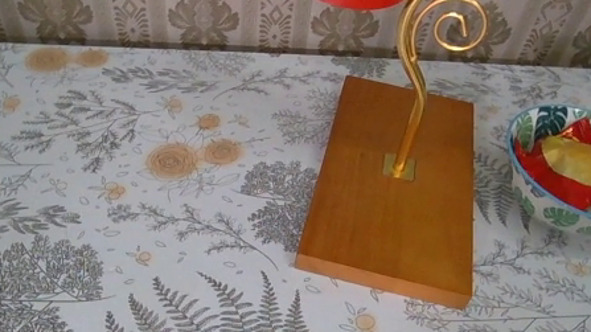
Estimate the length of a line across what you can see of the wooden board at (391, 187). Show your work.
Actual size: about 11.8 cm
Edge pixels: (320, 171), (472, 207)
Size in pixels = sqrt((472 - 320)^2 + (207 - 171)^2) = 156 px
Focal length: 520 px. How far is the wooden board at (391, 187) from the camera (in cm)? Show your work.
Distance = focal length * actual size / size in pixels = 520 * 11.8 / 156 = 39.3 cm
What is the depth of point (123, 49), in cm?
50.5
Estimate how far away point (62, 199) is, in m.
0.384
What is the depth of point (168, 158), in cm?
41.9
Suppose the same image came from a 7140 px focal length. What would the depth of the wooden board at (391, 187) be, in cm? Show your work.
Distance = focal length * actual size / size in pixels = 7140 * 11.8 / 156 = 540.1 cm
